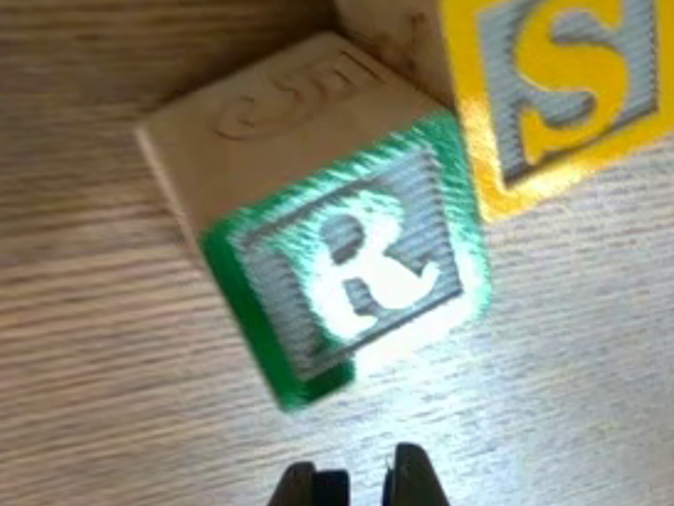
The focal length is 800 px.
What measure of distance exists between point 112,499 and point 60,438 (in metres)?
0.02

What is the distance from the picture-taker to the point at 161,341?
121 millimetres

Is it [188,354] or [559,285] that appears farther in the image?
[559,285]

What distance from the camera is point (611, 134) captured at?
0.10 meters

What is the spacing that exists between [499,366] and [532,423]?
22 millimetres

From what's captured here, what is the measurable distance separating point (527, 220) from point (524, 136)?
5.2 cm

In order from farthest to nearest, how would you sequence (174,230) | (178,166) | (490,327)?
(490,327) > (174,230) > (178,166)

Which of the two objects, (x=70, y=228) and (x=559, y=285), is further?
(x=559, y=285)

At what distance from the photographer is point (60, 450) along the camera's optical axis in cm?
12.4

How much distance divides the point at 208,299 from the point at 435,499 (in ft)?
0.17

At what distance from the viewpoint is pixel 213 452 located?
137 mm

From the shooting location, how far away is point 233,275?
84 millimetres

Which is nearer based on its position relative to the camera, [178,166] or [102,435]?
[178,166]

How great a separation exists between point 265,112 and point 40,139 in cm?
2.9

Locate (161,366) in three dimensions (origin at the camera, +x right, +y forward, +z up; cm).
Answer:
(-2.7, 12.4, -1.7)

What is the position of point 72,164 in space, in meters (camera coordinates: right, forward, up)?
(-0.034, 0.102, 0.011)

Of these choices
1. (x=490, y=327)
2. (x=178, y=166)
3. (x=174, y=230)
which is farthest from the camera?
(x=490, y=327)

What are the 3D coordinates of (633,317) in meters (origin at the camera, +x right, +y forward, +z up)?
(0.061, 0.166, -0.013)

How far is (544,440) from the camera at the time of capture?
17.5 centimetres

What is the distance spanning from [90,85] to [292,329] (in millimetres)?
39

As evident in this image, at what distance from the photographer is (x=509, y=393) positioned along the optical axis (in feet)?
0.53

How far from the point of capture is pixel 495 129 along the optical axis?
0.09 meters

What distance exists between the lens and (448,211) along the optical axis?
0.297 feet
